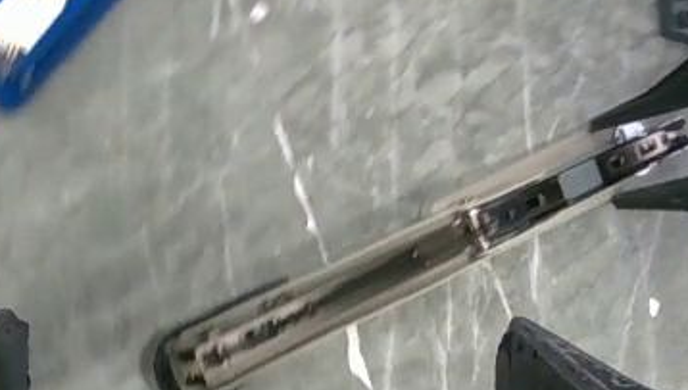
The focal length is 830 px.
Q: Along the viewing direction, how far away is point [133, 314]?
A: It's 0.277 metres away.
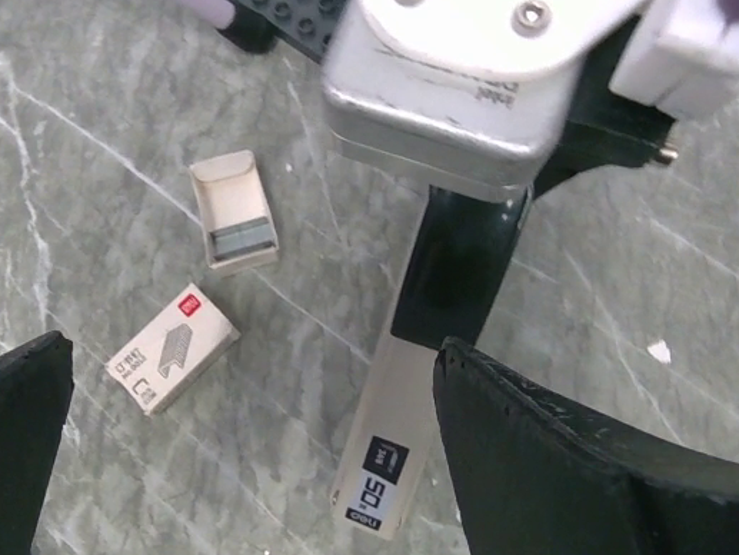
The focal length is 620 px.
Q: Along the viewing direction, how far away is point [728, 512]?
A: It's 0.058 metres away.
